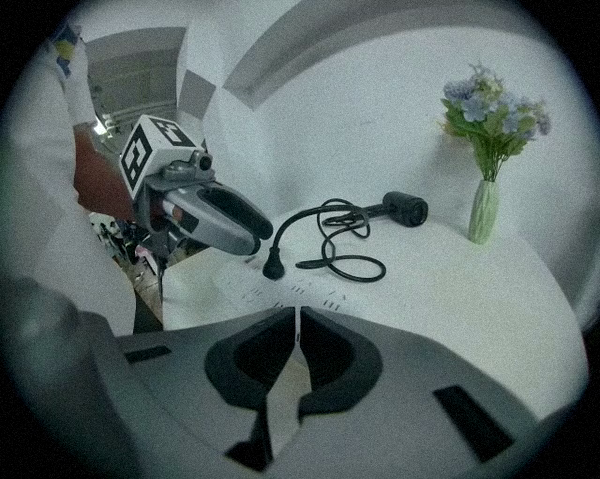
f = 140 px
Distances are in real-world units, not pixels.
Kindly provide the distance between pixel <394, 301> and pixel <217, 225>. 0.210 m
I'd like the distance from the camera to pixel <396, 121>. 0.294 m
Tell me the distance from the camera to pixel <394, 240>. 0.267 m
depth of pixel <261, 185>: 0.810 m
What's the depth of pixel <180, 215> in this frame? 0.107 m
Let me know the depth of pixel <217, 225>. 0.115 m
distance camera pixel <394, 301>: 0.145 m
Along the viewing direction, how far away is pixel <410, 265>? 0.192 m
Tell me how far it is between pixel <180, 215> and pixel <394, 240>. 0.349 m
